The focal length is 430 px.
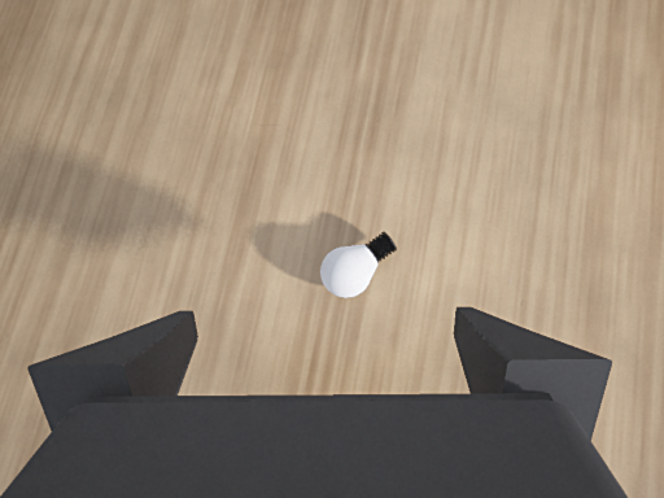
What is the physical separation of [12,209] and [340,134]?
8.87 inches

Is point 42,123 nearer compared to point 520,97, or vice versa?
point 520,97

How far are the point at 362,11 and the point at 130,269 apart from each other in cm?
23.2

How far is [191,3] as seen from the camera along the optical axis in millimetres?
311

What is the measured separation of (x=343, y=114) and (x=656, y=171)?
191mm

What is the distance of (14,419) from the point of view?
0.258 meters

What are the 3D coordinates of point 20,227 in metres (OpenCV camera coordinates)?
(-0.207, -0.014, 0.285)

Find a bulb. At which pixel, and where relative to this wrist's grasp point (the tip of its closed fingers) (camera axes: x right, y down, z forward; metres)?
(354, 265), offset (0.015, -0.022, 0.054)

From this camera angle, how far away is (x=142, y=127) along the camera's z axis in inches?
11.52

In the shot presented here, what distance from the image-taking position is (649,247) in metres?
0.246

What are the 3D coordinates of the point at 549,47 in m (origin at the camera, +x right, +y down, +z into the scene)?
(0.140, -0.130, 0.277)

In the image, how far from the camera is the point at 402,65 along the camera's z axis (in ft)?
0.933

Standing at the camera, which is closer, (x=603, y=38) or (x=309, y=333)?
(x=309, y=333)

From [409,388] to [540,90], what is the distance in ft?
0.661

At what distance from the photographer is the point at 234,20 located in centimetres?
30.4

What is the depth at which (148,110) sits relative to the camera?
0.295 metres

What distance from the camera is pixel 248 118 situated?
0.287 metres
